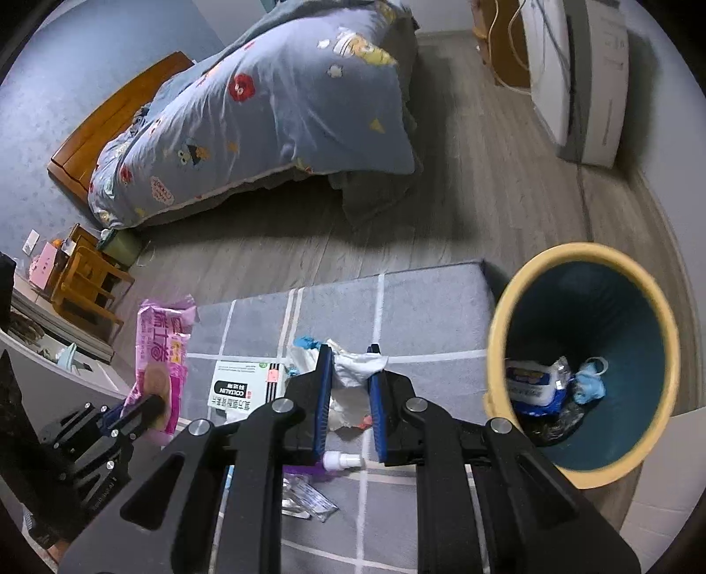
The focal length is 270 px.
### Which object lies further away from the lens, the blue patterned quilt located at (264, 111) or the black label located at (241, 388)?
Comparing the black label located at (241, 388) and the blue patterned quilt located at (264, 111), the more distant object is the blue patterned quilt.

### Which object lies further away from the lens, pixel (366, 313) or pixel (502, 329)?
Comparing pixel (502, 329) and pixel (366, 313), the more distant object is pixel (366, 313).

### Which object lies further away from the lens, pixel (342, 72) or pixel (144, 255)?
Comparing pixel (144, 255) and pixel (342, 72), the more distant object is pixel (144, 255).

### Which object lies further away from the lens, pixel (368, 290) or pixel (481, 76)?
Comparing pixel (481, 76) and pixel (368, 290), the more distant object is pixel (481, 76).

